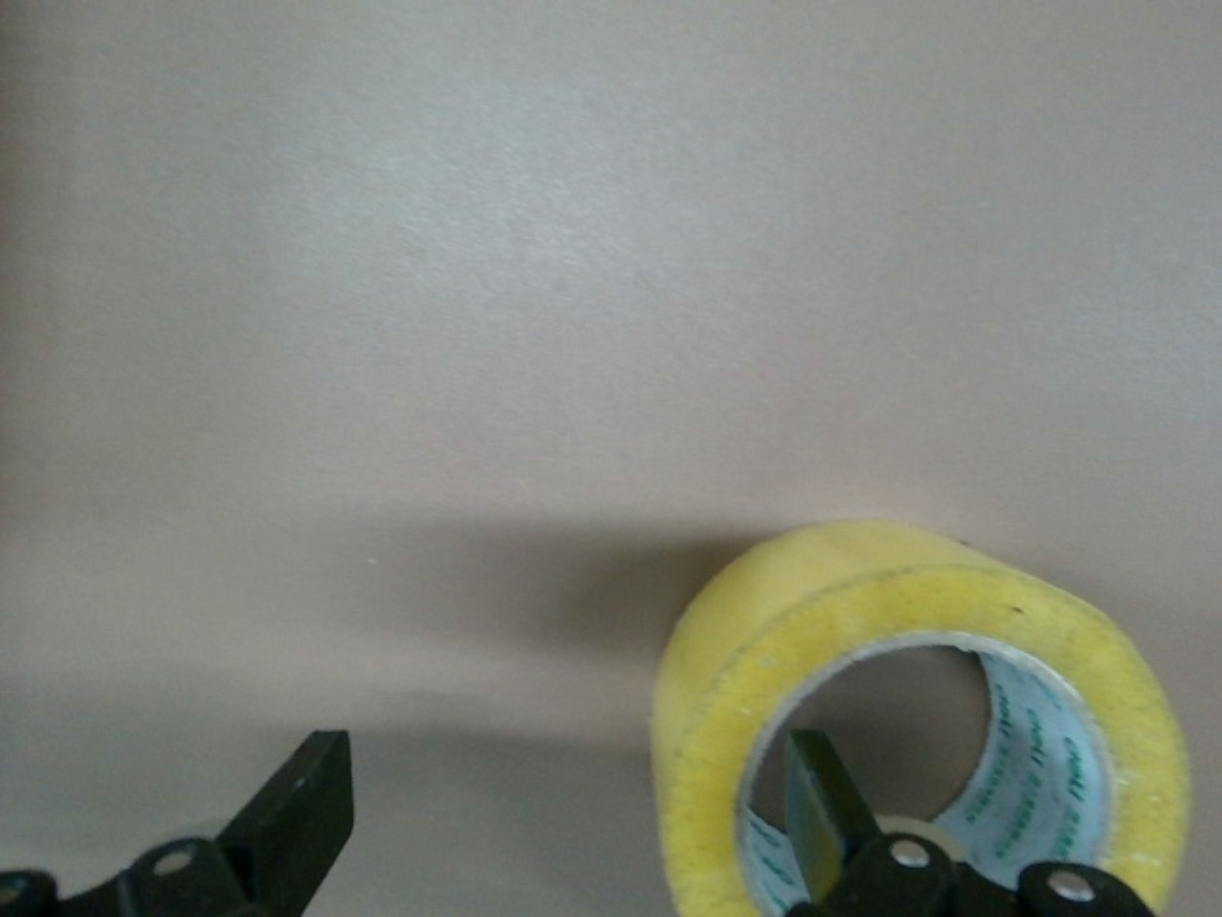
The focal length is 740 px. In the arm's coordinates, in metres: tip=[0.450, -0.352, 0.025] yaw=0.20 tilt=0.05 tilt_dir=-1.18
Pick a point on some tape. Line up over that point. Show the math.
Tape: pixel (839, 633)
Going straight down, the gripper lands at: (576, 685)
Offset right in the picture ≈ 0.055 m
Offset up in the picture ≈ 0.031 m
Picture right, in the arm's axes = (cos(yaw), sin(yaw)) = (cos(0.20), sin(0.20)) = (0.980, 0.199)
Picture up, in the arm's axes = (-sin(yaw), cos(yaw)) = (-0.199, 0.980)
Move = offset right × picture right + offset up × picture up = 0.055 × (0.980, 0.199) + 0.031 × (-0.199, 0.980) = (0.048, 0.041) m
Goal = tip + move = (0.450, -0.352) + (0.048, 0.041) = (0.498, -0.311) m
Length of the move = √(0.048² + 0.041²) = 0.063 m
Lined up already (within 0.02 m)? 0.063 ≥ 0.02, so no
